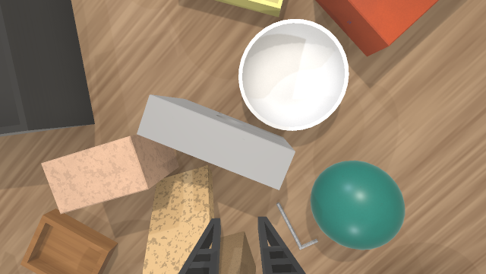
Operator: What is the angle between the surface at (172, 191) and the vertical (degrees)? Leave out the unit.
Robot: 37
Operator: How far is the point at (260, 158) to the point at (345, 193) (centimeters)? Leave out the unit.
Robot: 7
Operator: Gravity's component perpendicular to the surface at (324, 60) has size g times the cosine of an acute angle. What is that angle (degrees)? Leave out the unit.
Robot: 41
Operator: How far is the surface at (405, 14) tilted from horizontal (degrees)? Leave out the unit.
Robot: 0
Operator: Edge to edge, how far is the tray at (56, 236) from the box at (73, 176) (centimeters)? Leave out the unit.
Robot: 5
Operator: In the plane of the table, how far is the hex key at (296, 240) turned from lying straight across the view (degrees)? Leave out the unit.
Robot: 62
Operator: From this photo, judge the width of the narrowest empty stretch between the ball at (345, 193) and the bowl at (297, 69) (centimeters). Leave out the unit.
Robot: 3
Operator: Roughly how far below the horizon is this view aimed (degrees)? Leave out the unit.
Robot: 82
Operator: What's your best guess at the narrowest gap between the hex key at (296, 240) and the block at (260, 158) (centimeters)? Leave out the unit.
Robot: 4
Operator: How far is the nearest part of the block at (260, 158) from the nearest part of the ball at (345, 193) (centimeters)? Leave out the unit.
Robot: 3
